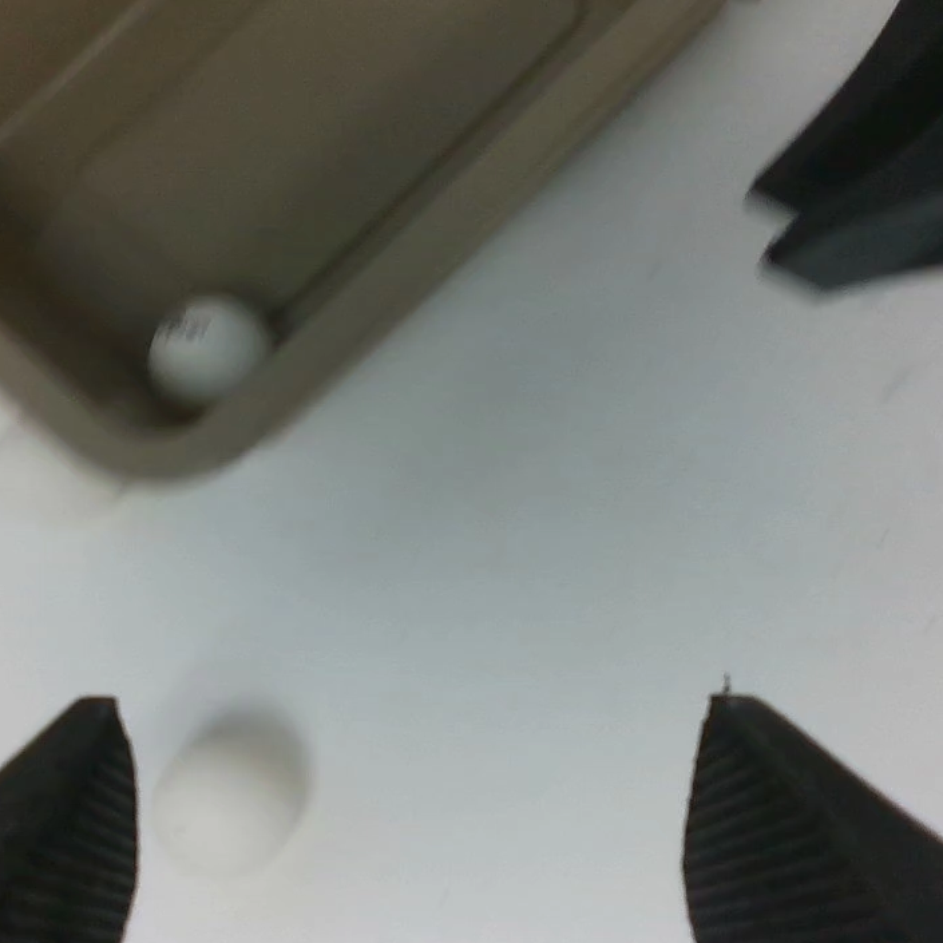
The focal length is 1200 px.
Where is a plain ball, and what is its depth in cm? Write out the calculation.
Location: (209, 351)
Edge pixels: (159, 388), (253, 310)
Span in the image = sqrt((253 - 159)**2 + (388 - 310)**2) = 122 px
Actual span ~ 4.0 cm
Depth = focal length * actual span / span in the image = 1200 * 4.0 / 122 = 39.3 cm
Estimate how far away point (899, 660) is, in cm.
34.7
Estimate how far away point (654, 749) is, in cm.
34.9
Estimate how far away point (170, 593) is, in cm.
38.7
